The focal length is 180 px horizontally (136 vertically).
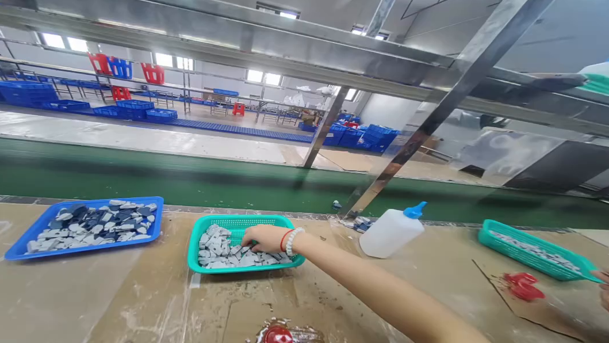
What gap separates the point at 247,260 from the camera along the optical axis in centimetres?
31.2

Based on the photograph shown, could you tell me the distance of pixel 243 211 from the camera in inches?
18.99

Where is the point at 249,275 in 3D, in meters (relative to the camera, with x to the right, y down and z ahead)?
(-0.102, 0.260, 0.315)

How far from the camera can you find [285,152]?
3.603 ft

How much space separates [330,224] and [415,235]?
0.193 metres

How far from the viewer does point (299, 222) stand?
20.26 inches

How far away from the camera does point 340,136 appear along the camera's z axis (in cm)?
422.9

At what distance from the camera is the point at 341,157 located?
1120mm

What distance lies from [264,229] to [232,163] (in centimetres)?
45.8

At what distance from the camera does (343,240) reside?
49.7 centimetres

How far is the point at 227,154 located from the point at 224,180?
28.1cm

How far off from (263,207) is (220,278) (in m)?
0.270

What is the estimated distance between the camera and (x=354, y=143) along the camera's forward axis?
14.685 ft

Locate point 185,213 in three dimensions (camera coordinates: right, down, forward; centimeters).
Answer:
(-30.1, 14.2, 40.4)

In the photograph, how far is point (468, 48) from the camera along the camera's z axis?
0.368 meters

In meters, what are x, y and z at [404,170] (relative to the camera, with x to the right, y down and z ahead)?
(0.588, -0.001, 1.296)

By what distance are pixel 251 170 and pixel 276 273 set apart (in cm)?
49.5
